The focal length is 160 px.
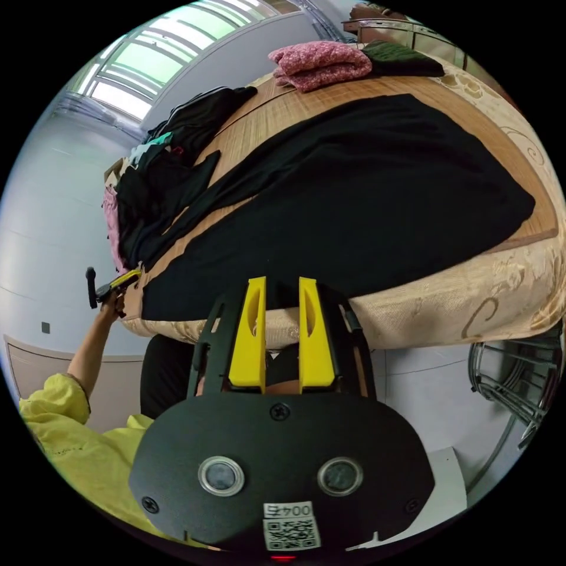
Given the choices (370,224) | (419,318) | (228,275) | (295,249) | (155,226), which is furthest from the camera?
(155,226)

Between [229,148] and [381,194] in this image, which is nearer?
[381,194]

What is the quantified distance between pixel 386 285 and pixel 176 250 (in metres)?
0.54

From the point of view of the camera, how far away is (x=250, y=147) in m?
0.37

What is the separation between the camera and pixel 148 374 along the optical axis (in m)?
0.39

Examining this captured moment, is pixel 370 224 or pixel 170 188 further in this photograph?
pixel 170 188

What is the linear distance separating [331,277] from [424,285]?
111 millimetres

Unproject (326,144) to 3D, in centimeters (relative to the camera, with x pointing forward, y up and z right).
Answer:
(21.1, 24.0, 7.0)

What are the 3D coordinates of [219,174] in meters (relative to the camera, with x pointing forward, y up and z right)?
(0.421, 0.348, -0.206)

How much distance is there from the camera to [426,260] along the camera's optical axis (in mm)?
142

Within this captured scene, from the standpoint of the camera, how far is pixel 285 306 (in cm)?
22.8

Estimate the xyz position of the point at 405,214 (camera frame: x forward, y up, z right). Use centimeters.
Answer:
(15.8, 8.7, 14.8)

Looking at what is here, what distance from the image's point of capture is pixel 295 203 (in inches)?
9.42

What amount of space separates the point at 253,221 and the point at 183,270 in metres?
0.24

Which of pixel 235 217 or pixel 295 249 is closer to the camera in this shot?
pixel 295 249

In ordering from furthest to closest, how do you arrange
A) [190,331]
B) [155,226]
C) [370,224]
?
1. [155,226]
2. [190,331]
3. [370,224]

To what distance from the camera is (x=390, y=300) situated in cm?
16.0

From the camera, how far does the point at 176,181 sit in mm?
509

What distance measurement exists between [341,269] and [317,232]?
6.3 centimetres

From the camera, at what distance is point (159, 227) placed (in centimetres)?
55.1

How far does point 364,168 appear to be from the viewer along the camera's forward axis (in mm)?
188

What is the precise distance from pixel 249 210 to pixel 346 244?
0.20 metres

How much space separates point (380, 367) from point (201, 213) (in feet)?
3.01
